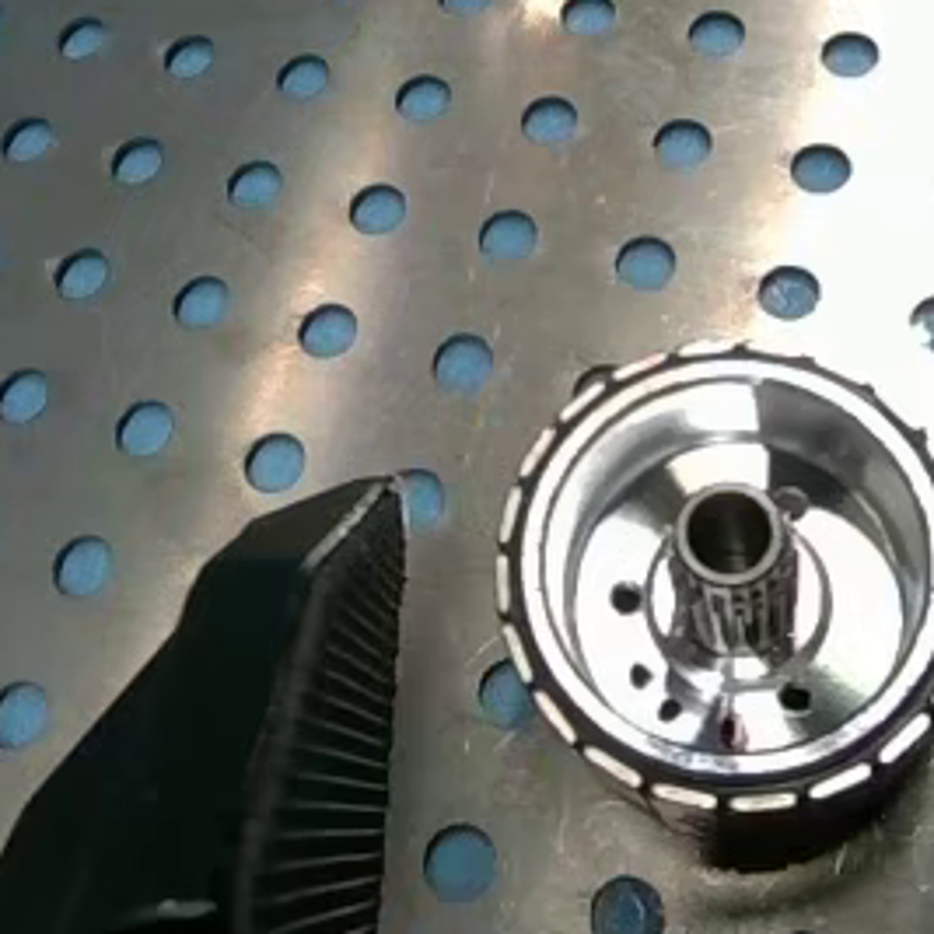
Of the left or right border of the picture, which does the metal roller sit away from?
left
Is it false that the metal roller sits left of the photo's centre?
yes
